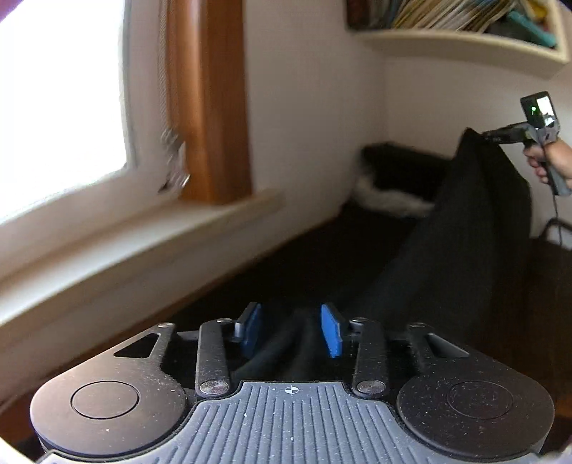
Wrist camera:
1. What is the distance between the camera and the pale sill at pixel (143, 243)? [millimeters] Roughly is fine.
288 mm
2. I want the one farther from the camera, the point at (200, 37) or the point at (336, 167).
The point at (336, 167)
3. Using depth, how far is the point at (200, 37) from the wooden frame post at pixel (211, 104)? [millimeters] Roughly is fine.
103 mm
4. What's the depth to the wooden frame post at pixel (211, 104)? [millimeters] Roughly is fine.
294 mm
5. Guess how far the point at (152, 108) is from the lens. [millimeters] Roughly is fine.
318 mm
